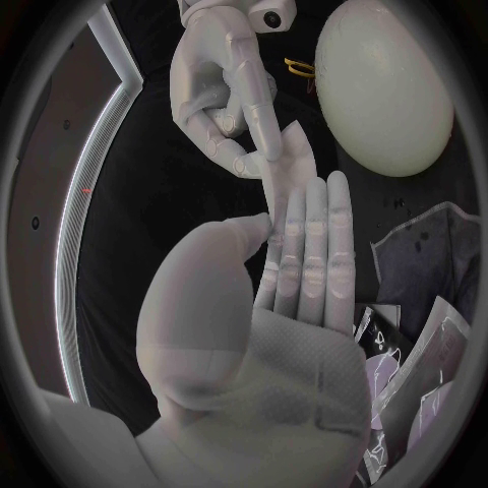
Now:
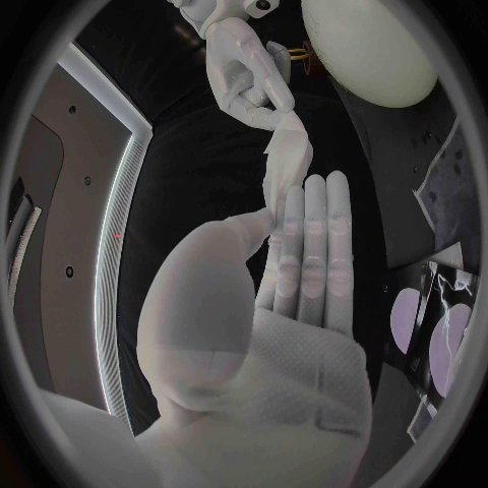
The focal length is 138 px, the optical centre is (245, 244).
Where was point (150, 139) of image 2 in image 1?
[139, 93]
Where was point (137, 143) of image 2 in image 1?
[124, 94]
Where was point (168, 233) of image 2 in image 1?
[138, 200]
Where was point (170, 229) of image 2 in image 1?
[141, 196]
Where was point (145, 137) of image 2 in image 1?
[134, 90]
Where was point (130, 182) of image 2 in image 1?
[108, 135]
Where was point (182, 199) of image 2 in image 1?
[158, 169]
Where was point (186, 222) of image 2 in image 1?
[159, 193]
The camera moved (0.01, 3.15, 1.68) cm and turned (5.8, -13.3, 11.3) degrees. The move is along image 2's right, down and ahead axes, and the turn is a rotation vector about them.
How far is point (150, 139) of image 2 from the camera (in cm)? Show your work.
Match in image 1: (139, 93)
Lens distortion: too large to triangulate
Depth ≈ 105.0 cm
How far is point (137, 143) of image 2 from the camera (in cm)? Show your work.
Match in image 1: (124, 94)
Lens distortion: too large to triangulate
Depth ≈ 93.6 cm
